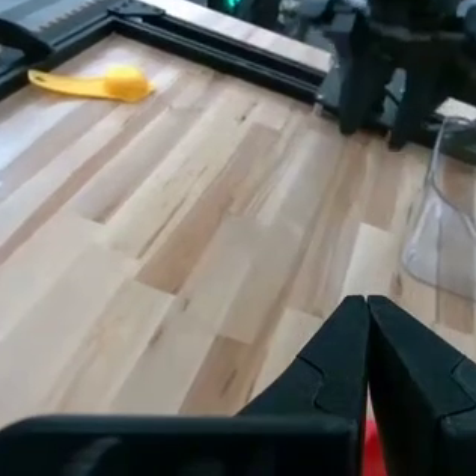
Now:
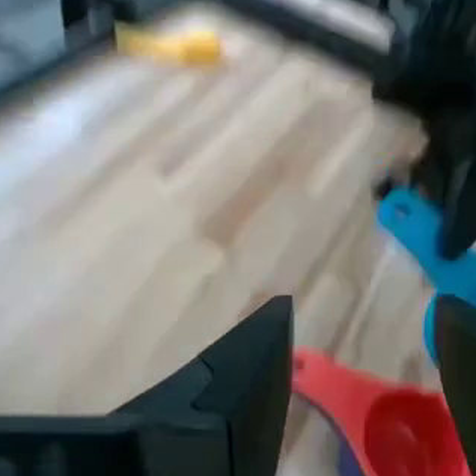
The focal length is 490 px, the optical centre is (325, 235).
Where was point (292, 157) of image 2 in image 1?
[236, 189]
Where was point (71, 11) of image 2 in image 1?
out of view
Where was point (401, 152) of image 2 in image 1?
[348, 174]
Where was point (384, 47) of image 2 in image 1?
[315, 73]
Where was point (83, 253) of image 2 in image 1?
[7, 319]
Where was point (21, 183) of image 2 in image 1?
out of view
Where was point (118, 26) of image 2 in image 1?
[31, 71]
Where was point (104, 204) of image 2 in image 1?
[29, 260]
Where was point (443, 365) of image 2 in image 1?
on the gripper
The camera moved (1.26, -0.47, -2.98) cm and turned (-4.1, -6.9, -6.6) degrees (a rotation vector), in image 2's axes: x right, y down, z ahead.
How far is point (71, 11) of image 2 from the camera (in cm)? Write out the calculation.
In image 1: out of view, so can't triangulate
Depth by eye ~ 62.0 cm
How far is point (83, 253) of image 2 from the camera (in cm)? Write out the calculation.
In image 1: (7, 319)
Lens distortion: small
With the camera's turn undone = (7, 319) rotated by (4.1, 6.9, 6.6) degrees = (82, 248)
Parallax in y = 248 - 253 = -5 px, too small to triangulate
Depth by eye ~ 40.9 cm
